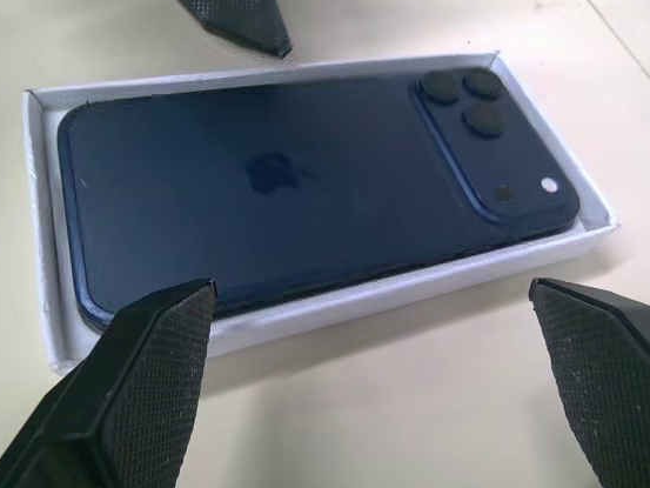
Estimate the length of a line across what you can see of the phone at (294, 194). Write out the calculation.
Real span ≈ 15.9 cm
Opposite edges: (67, 220), (559, 165)
Span in pixels = √((559 − 67)² + (220 − 165)²) = 495 px
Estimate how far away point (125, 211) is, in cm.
11.9
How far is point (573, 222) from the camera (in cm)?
16.7
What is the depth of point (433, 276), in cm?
13.5
